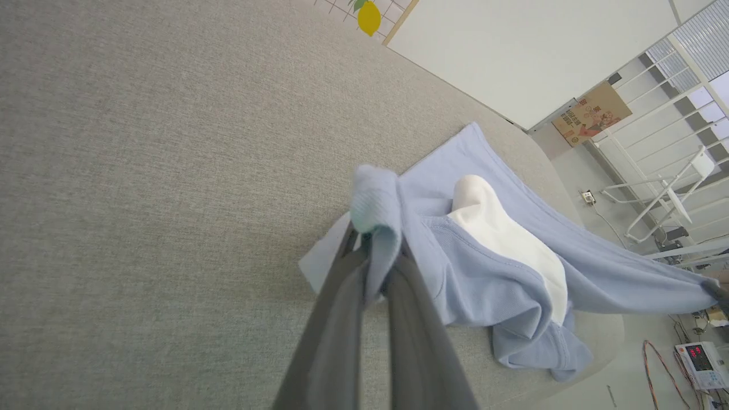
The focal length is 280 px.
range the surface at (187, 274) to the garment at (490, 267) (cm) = 21.8
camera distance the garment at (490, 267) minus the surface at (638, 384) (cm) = -94.9
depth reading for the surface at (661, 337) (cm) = 160.8
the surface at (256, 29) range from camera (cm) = 26.5
